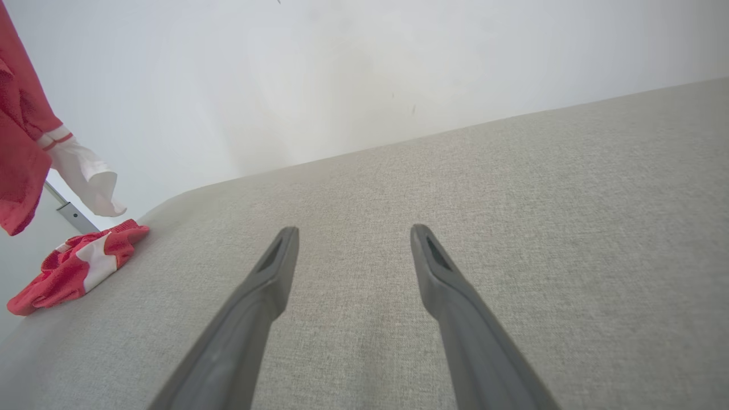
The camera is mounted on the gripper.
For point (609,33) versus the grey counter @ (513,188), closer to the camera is the grey counter @ (513,188).
